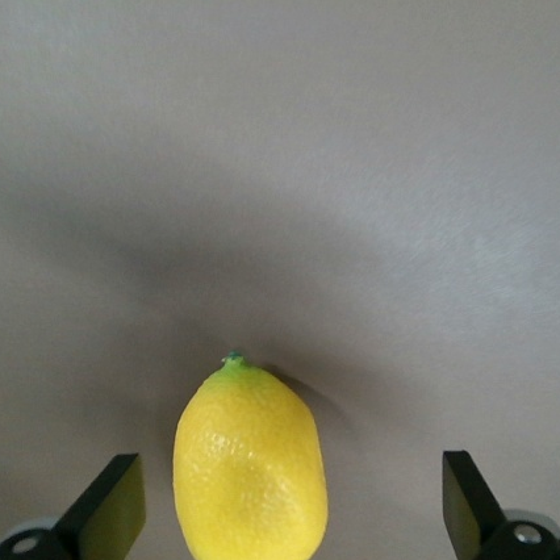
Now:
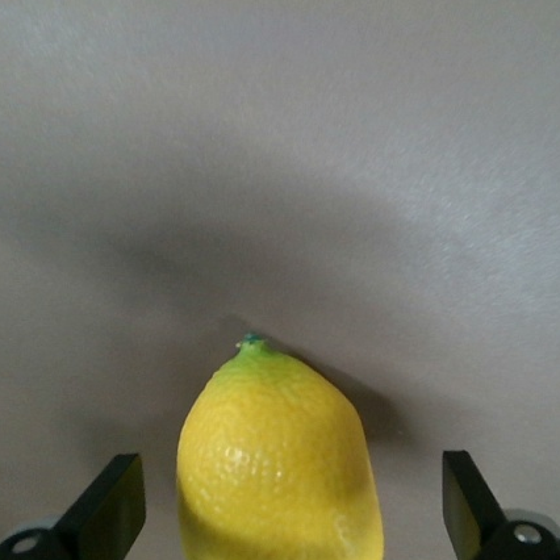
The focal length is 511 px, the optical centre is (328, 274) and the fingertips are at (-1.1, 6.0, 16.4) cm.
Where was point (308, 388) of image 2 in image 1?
[274, 393]
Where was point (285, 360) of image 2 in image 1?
[259, 372]
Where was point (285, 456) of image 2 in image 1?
[255, 441]
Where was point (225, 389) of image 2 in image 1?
[213, 392]
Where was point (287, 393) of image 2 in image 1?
[258, 396]
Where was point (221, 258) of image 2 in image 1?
[210, 272]
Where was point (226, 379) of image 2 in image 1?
[214, 385]
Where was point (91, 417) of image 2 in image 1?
[94, 398]
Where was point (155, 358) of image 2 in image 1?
[153, 351]
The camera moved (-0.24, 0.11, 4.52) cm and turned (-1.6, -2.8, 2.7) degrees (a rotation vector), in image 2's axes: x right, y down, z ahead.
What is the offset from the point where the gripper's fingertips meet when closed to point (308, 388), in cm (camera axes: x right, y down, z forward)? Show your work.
Same point in image 1: (274, 393)
Lens distortion: small
Without the rotation = (274, 393) rotated by (1.6, 2.8, -2.7) degrees = (305, 379)
Disparity in y = 379 - 388 = -9 px, too small to triangulate
Depth: about 15.1 cm
Right of the camera = (x - centre x) * depth / focal length = (308 - 328) * 15.1 / 511 = -0.6 cm
Down from the camera = (y - centre y) * depth / focal length = (388 - 274) * 15.1 / 511 = 3.4 cm
Offset = (right, down, depth) - fingertips = (-0.6, 3.4, 15.1) - (-1.1, 6.0, 16.4) = (0.5, -2.6, -1.3) cm
If I closed now, would that point be between the fingertips? no
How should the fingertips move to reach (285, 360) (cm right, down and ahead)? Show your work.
Same point in image 1: (259, 372)
Lens distortion: too large to triangulate
Depth: about 16.4 cm
Right of the camera = (x - centre x) * depth / focal length = (285 - 328) * 16.4 / 511 = -1.4 cm
Down from the camera = (y - centre y) * depth / focal length = (360 - 274) * 16.4 / 511 = 2.8 cm
Offset = (right, down, depth) - fingertips = (-1.4, 2.8, 16.4) - (-1.1, 6.0, 16.4) = (-0.3, -3.2, 0.0) cm
If I closed now, would that point be between the fingertips? no
